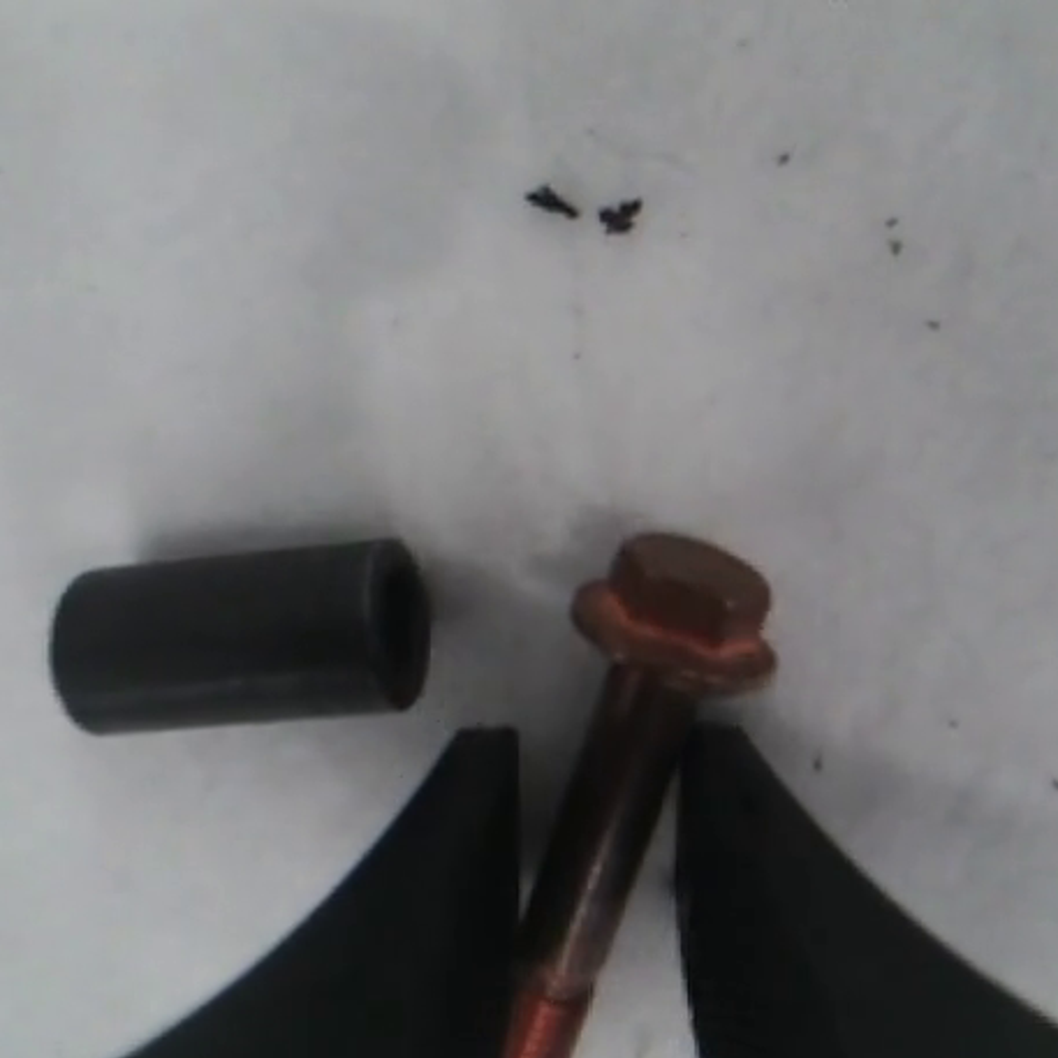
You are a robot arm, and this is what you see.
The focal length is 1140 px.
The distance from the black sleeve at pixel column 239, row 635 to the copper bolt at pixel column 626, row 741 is 4 cm.
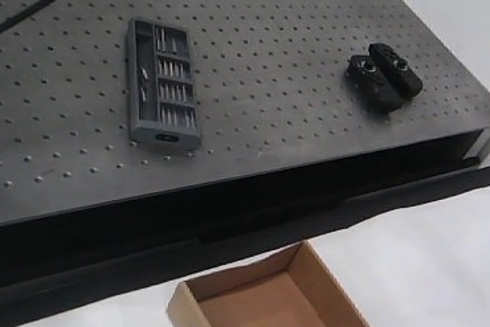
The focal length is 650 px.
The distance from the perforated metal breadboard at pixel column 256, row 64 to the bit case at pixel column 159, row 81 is 16 cm.
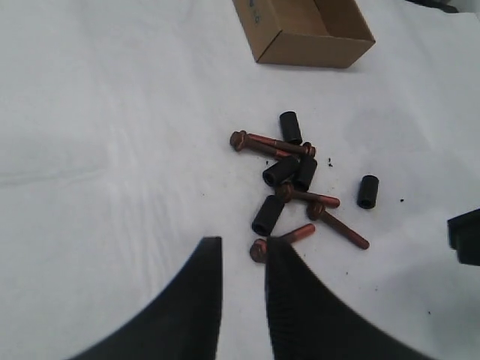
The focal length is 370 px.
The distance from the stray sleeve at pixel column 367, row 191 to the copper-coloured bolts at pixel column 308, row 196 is 8 cm.
